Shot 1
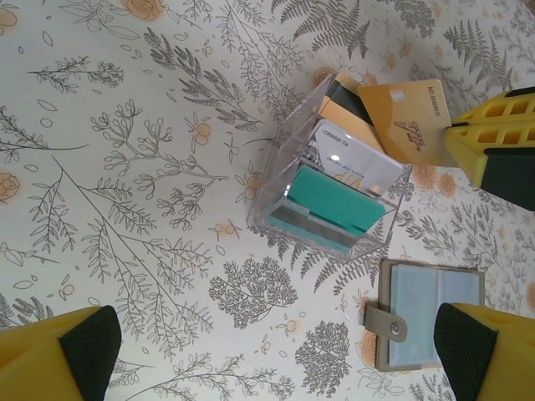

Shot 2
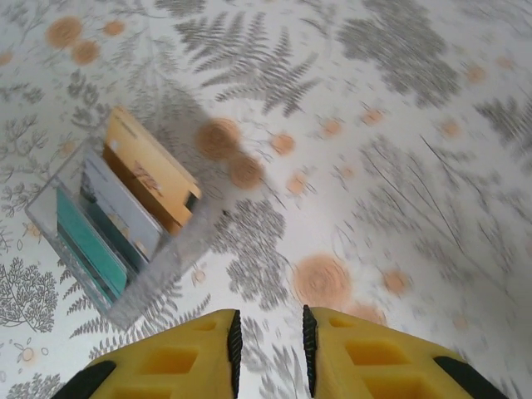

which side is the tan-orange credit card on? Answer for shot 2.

left

